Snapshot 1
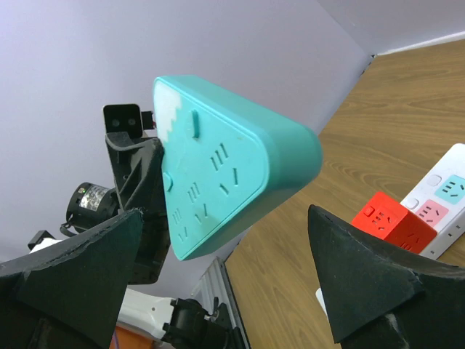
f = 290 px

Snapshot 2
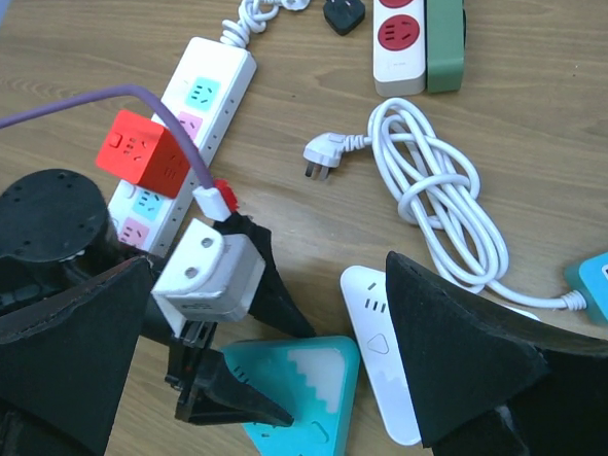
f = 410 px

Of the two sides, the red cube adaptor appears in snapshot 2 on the left.
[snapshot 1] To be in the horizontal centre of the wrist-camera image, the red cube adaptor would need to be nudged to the left.
